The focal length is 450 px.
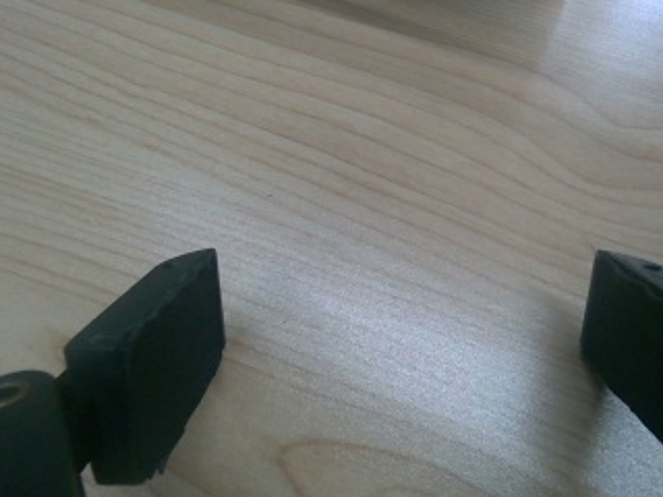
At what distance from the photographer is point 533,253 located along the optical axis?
0.11m

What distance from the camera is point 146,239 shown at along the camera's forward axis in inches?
4.72

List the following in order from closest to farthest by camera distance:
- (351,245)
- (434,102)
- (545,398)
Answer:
(545,398) → (351,245) → (434,102)

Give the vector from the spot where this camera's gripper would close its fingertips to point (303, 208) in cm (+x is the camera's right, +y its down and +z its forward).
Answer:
(-2.4, -1.7, 1.0)

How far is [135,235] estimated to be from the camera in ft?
0.40

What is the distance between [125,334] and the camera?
63 mm

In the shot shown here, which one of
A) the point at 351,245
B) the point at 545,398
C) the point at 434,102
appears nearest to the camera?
the point at 545,398

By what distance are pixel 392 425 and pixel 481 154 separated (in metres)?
0.08

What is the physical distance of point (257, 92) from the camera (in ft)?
0.47

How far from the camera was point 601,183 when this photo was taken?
0.391 ft

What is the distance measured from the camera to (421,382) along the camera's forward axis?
98 millimetres

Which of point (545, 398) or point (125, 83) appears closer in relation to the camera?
point (545, 398)

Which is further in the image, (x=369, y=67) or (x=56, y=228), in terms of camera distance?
(x=369, y=67)

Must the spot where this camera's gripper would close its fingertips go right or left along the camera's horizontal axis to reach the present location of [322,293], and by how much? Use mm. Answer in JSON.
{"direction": "left", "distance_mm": 19}

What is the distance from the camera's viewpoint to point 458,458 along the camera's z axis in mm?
90

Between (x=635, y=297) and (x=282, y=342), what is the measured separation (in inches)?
2.81

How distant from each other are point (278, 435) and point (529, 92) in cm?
12.2

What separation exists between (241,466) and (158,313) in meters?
0.04

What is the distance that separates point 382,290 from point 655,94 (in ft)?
0.36

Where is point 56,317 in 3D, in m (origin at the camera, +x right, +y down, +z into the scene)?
(-0.065, 0.016, 0.111)

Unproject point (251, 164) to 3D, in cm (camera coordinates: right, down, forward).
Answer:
(-2.2, -2.4, 12.9)

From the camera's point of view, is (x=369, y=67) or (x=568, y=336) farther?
(x=369, y=67)

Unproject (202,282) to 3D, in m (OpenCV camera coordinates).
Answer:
(-0.023, 0.006, 0.082)

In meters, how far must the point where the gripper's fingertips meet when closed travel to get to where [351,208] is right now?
0.02

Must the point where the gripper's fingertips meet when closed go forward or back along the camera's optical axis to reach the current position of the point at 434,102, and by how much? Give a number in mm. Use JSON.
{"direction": "forward", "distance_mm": 25}

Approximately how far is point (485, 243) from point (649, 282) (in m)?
0.04

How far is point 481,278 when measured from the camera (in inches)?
4.27
